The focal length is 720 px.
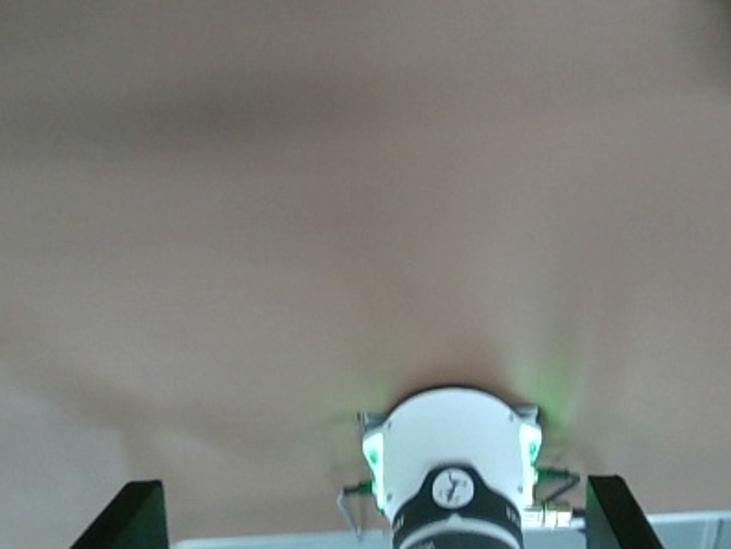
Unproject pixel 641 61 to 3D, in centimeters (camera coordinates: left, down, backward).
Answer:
(-20.6, -15.9, -50.7)

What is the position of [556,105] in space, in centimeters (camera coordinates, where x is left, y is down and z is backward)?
(-14.8, -13.0, -53.4)

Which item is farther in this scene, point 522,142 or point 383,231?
point 383,231

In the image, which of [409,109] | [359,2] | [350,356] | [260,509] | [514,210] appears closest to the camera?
[359,2]

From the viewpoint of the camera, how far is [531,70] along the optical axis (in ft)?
1.702

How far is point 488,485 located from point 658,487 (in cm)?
27.7

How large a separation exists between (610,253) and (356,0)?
0.307 meters

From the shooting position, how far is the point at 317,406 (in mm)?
752

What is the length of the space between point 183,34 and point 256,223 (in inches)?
6.64

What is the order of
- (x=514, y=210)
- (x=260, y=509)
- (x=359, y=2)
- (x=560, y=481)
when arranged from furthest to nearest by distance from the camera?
1. (x=260, y=509)
2. (x=560, y=481)
3. (x=514, y=210)
4. (x=359, y=2)

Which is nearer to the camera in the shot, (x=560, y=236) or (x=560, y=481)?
(x=560, y=236)

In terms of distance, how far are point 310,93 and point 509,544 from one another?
1.354 feet

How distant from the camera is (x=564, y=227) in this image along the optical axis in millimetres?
601

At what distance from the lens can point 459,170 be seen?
574mm

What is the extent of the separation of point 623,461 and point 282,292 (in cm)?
42.5

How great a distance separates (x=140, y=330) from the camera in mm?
702

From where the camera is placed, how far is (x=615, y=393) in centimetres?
71.8

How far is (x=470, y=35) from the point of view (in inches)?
19.92

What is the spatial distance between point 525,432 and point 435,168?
0.311 m

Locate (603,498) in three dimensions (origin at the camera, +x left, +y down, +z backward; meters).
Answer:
(-0.046, 0.043, -0.136)

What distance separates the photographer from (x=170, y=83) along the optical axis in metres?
0.546

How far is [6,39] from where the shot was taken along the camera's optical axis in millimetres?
534
